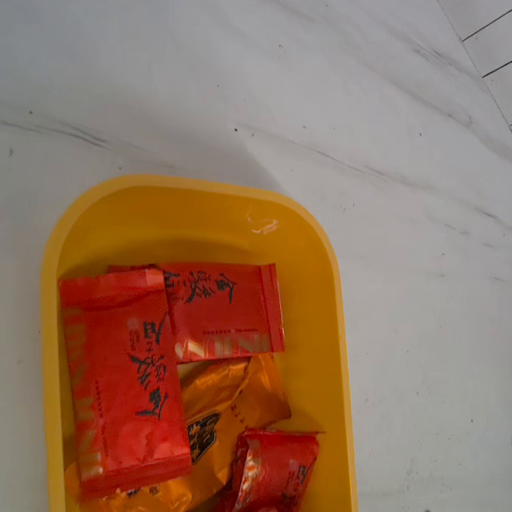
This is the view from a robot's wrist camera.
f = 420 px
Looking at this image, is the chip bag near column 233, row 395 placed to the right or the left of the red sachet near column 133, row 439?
Right
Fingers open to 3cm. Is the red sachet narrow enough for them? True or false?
False
